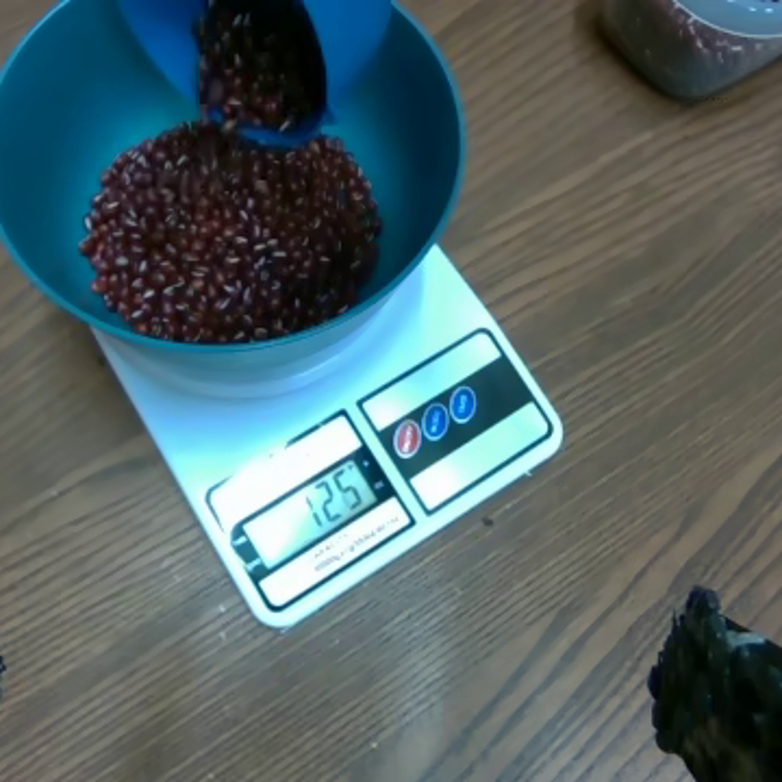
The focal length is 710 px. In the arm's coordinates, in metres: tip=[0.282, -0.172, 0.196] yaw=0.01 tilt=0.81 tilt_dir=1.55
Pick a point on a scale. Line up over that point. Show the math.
Scale: pixel (335, 455)
Where the gripper would land: (322, 651)
Error right in the image ≈ 0.004 m
Error up in the image ≈ 0.077 m
Image right, in the arm's axes = (cos(yaw), sin(yaw)) = (cos(0.01), sin(0.01)) = (1.000, 0.010)
Image up, in the arm's axes = (-sin(yaw), cos(yaw)) = (-0.010, 1.000)
Move = error right * image right + error up * image up = 0.004 * (1.000, 0.010) + 0.077 * (-0.010, 1.000) = (0.003, 0.077) m
New position = tip + move = (0.282, -0.172) + (0.003, 0.077) = (0.285, -0.095) m
Distance to move = sqrt(0.003^2 + 0.077^2) = 0.077 m
Lined up before the move (within 0.02 m)? 0.077 >= 0.02, so no
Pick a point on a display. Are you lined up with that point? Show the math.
Display: pixel (335, 498)
Where the gripper would land: (322, 651)
Error right in the image ≈ 0.005 m
Error up in the image ≈ 0.059 m
Image right, in the arm's axes = (cos(yaw), sin(yaw)) = (cos(0.01), sin(0.01)) = (1.000, 0.010)
Image up, in the arm's axes = (-sin(yaw), cos(yaw)) = (-0.010, 1.000)
Move = error right * image right + error up * image up = 0.005 * (1.000, 0.010) + 0.059 * (-0.010, 1.000) = (0.004, 0.059) m
New position = tip + move = (0.282, -0.172) + (0.004, 0.059) = (0.286, -0.113) m
Distance to move = sqrt(0.004^2 + 0.059^2) = 0.059 m
Lined up (within 0.02 m)? 0.059 >= 0.02, so no
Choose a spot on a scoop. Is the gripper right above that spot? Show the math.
Scoop: pixel (172, 44)
Where the gripper would land: (322, 651)
Error right in the image ≈ -0.065 m
Error up in the image ≈ 0.229 m
Image right, in the arm's axes = (cos(yaw), sin(yaw)) = (cos(0.01), sin(0.01)) = (1.000, 0.010)
Image up, in the arm's axes = (-sin(yaw), cos(yaw)) = (-0.010, 1.000)
Move = error right * image right + error up * image up = -0.065 * (1.000, 0.010) + 0.229 * (-0.010, 1.000) = (-0.067, 0.228) m
New position = tip + move = (0.282, -0.172) + (-0.067, 0.228) = (0.215, 0.056) m
Distance to move = sqrt((-0.067)^2 + 0.228^2) = 0.238 m
Lined up (within 0.02 m)? 0.238 >= 0.02, so no
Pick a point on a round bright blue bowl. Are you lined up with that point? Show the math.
Round bright blue bowl: pixel (85, 98)
Where the gripper would land: (322, 651)
Error right in the image ≈ -0.100 m
Error up in the image ≈ 0.207 m
Image right, in the arm's axes = (cos(yaw), sin(yaw)) = (cos(0.01), sin(0.01)) = (1.000, 0.010)
Image up, in the arm's axes = (-sin(yaw), cos(yaw)) = (-0.010, 1.000)
Move = error right * image right + error up * image up = -0.100 * (1.000, 0.010) + 0.207 * (-0.010, 1.000) = (-0.102, 0.206) m
New position = tip + move = (0.282, -0.172) + (-0.102, 0.206) = (0.180, 0.034) m
Distance to move = sqrt((-0.102)^2 + 0.206^2) = 0.230 m
Lined up (within 0.02 m)? 0.230 >= 0.02, so no
